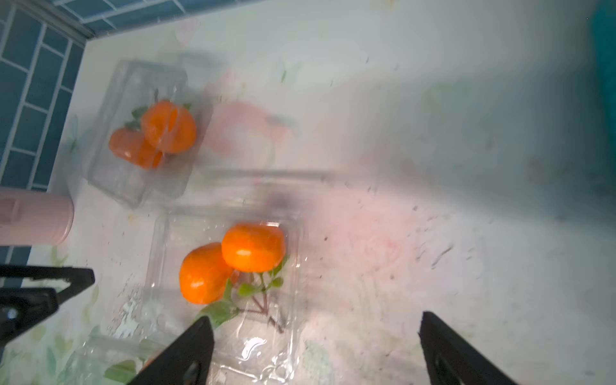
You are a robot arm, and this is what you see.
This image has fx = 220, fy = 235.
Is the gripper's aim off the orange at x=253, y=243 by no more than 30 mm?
no
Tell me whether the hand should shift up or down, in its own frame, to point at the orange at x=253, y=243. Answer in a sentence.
To aim directly at the orange at x=253, y=243, the end effector must shift, in its own frame, down.
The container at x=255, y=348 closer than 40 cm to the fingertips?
yes
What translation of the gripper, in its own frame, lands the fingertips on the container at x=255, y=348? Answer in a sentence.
In the end effector's own frame, reaching the container at x=255, y=348 takes a move of 6.7 cm to the left, 17.2 cm down and 9.2 cm forward.
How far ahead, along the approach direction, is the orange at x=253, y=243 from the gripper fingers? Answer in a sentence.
The approach depth from the fingertips to the orange at x=253, y=243 is about 10.9 cm.
